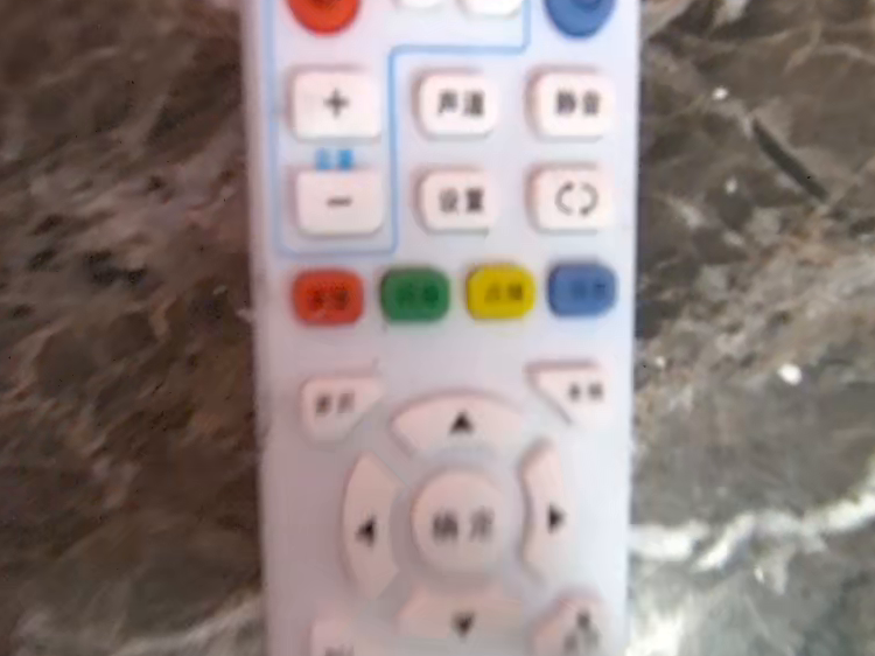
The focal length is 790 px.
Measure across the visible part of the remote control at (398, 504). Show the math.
Actual span ≈ 4.9 cm
Opposite edges: (261, 504), (628, 504)
Apparent span = 628 − 261 = 367 px
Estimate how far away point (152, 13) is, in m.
0.104
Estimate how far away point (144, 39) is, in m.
0.105
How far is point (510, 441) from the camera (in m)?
0.103
